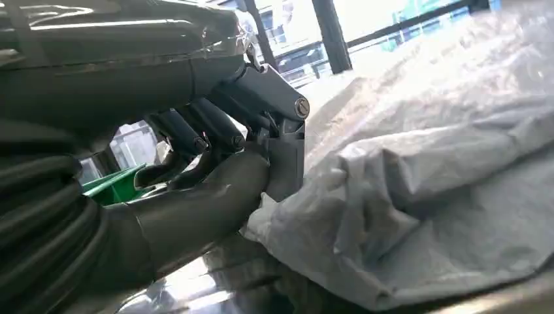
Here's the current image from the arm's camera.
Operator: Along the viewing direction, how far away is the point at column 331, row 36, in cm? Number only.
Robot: 246.3
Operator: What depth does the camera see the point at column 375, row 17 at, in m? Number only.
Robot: 2.561
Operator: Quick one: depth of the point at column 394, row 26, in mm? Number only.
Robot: 2584
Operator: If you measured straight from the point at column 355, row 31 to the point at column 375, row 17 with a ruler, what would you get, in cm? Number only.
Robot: 23.0
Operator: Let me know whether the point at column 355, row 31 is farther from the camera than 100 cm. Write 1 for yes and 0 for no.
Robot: 1
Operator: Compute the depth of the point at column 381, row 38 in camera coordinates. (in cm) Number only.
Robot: 260.0
